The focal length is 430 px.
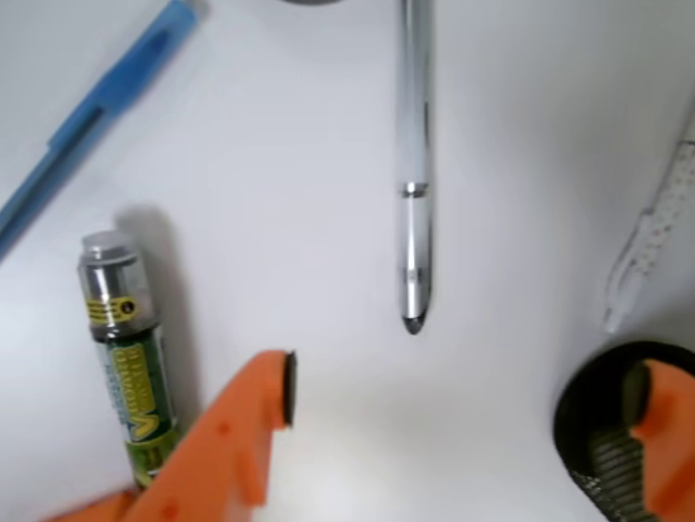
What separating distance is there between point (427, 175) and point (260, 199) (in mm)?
61

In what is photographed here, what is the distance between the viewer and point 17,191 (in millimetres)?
140

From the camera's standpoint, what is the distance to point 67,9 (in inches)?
5.11

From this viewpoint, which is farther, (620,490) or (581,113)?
(620,490)

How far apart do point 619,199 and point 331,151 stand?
12.5cm

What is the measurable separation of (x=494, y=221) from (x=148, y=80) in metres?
0.136

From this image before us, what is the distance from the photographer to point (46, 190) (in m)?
0.141

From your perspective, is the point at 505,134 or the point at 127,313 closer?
the point at 127,313

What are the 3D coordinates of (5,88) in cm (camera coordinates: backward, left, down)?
(-13.3, 10.7, -5.4)

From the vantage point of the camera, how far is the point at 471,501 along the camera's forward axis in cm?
22.3

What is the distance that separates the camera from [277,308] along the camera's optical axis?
0.172 metres

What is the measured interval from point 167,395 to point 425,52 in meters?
0.151

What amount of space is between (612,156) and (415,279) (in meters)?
0.096

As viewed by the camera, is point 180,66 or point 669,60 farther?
point 669,60

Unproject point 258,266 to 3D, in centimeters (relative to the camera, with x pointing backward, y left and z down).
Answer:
(-16.5, 3.4, 0.2)

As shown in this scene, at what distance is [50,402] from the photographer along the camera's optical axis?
0.168m

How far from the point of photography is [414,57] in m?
0.142

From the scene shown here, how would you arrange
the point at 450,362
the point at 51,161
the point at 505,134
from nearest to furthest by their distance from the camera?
the point at 51,161
the point at 505,134
the point at 450,362

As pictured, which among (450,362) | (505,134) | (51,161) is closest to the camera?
(51,161)

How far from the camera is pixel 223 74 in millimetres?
143

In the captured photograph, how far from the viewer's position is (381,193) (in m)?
0.164

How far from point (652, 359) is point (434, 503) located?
127mm

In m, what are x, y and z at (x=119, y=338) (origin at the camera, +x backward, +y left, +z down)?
(-0.143, 0.075, 0.026)
